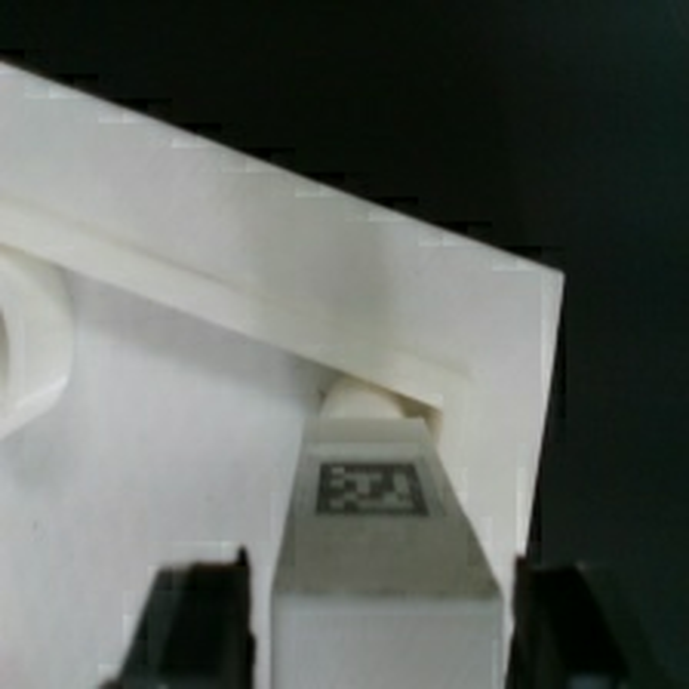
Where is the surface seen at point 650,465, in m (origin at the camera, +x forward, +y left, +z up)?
(0.159, -0.098, -0.023)

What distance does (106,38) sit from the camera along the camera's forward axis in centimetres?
15.4

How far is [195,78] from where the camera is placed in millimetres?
154

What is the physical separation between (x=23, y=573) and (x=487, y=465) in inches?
6.24

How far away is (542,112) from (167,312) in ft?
0.410

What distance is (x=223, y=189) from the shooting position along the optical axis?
0.425ft

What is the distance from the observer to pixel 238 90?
154 millimetres

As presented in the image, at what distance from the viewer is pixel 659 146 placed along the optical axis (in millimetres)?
151

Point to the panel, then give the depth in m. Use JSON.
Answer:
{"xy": [186, 401], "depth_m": 0.162}

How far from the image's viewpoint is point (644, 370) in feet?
0.514

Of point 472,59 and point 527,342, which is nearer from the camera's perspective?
point 527,342

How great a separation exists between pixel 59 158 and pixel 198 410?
0.058m

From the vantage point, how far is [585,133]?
0.497ft

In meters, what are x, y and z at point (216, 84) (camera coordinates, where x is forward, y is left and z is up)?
(0.154, 0.042, 0.045)

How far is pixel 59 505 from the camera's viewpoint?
0.167 meters

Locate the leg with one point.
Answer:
[376,509]

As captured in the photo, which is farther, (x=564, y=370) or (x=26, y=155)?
(x=564, y=370)

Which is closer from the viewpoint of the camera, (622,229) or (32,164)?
(32,164)
